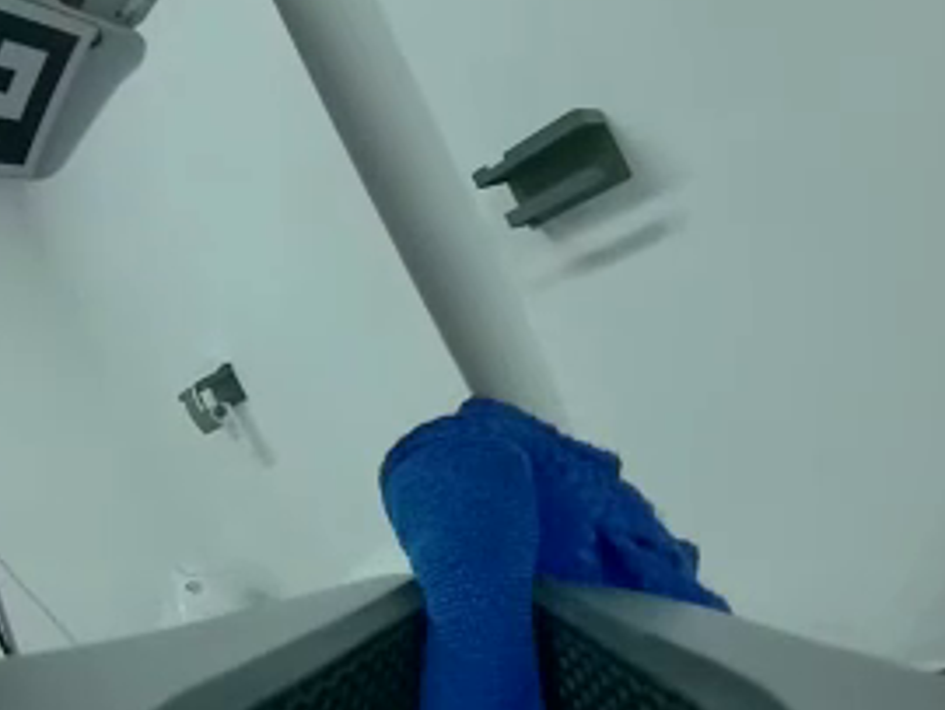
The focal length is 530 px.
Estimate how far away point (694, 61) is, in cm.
58.6
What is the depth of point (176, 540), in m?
1.940
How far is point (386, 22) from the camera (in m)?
0.784
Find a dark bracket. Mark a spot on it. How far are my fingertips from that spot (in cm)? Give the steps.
Where the fingertips would meet: pixel (458, 570), depth ≈ 10.7 cm
Dark bracket: pixel (565, 173), depth ≈ 66.2 cm
Forward = object depth − fingertip depth = 66.2 − 10.7 = 55.5 cm
Right of the fingertips ≈ 10.3 cm
Down from the fingertips ≈ -24.6 cm
Total distance = √(forward² + right² + down²) = √(55.5² + 10.3² + (-24.6)²) = 61.6 cm
